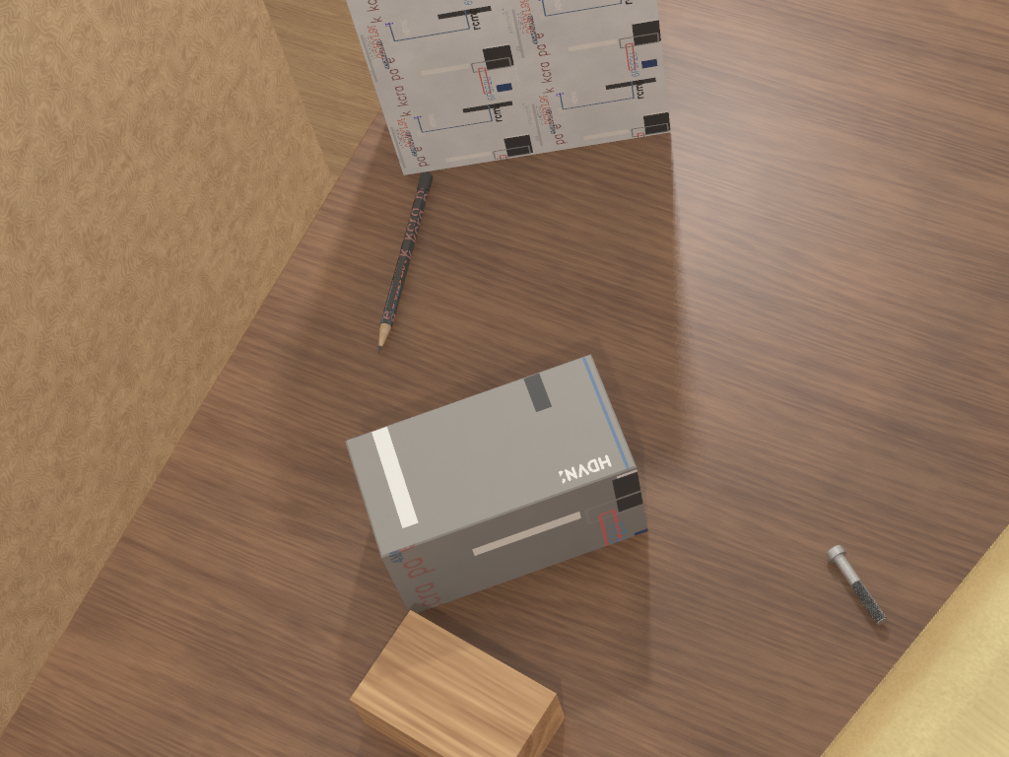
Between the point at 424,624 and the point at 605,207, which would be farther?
the point at 605,207

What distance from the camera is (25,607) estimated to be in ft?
4.810

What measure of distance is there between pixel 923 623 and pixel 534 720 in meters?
0.197

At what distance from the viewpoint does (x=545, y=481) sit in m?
0.867

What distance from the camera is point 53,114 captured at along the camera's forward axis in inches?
50.58

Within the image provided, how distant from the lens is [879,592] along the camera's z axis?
89.7 cm

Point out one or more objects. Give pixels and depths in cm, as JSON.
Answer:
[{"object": "box", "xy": [499, 485], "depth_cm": 87.0}, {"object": "bolt", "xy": [855, 583], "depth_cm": 89.3}]

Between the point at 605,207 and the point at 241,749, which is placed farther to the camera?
the point at 605,207

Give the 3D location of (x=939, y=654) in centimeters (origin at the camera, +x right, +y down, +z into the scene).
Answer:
(9.6, 6.1, 40.2)

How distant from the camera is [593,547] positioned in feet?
3.036

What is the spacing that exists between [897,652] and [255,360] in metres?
0.381

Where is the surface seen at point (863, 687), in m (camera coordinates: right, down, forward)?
(0.172, 0.148, 0.875)

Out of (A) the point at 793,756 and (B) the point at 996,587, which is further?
(A) the point at 793,756

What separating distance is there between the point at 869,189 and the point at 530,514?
290 millimetres

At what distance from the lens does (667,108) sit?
1.027m

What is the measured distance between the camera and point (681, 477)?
0.942 m

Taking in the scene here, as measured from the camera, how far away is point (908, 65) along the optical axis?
1047 millimetres

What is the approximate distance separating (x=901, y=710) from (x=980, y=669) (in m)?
0.019
